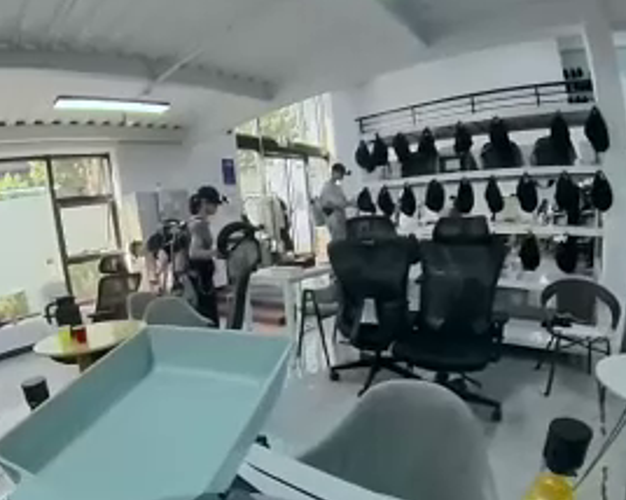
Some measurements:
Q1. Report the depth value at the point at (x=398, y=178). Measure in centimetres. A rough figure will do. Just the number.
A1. 312

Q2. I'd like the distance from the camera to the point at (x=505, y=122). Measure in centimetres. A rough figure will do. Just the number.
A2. 264

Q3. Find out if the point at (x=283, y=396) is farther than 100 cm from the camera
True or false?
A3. true

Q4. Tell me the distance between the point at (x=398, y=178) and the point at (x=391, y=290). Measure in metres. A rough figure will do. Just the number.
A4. 1.33

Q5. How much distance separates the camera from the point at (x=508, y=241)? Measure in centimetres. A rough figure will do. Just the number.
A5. 274

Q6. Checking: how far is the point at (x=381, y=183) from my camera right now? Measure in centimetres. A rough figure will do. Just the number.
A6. 317

